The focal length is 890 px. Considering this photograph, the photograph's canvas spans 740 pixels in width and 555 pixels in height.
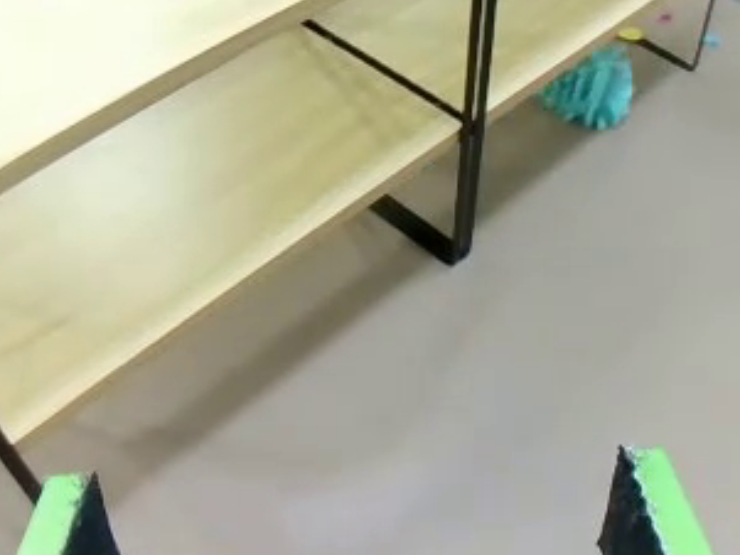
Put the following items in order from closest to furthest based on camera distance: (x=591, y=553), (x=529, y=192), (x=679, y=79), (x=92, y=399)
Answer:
(x=92, y=399) < (x=591, y=553) < (x=529, y=192) < (x=679, y=79)

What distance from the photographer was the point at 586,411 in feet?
2.268

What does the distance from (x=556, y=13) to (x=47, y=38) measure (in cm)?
47.7

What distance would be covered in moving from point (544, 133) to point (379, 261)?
0.241 meters

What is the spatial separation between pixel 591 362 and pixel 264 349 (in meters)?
0.269

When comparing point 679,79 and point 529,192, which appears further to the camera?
point 679,79

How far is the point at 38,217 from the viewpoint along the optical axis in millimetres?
606

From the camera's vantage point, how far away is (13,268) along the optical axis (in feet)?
1.881

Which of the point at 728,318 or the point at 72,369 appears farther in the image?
the point at 728,318

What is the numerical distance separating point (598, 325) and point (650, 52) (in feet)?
1.331

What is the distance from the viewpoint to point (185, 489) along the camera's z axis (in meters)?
0.647

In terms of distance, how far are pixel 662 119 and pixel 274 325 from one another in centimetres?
47.6

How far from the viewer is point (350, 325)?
2.443 feet

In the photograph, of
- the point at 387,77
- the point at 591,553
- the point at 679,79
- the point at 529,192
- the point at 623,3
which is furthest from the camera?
the point at 679,79

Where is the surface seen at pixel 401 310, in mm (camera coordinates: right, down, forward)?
(27, 28, 752)

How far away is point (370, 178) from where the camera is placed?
2.044 feet

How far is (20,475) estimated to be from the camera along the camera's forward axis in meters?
0.505

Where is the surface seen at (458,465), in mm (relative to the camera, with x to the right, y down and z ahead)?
(67, 142, 661)

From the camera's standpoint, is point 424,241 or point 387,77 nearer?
point 387,77

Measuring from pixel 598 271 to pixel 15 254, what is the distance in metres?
0.490

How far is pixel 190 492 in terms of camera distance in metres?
0.645

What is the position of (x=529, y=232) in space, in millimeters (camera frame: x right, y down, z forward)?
(146, -41, 808)

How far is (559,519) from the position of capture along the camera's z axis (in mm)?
633
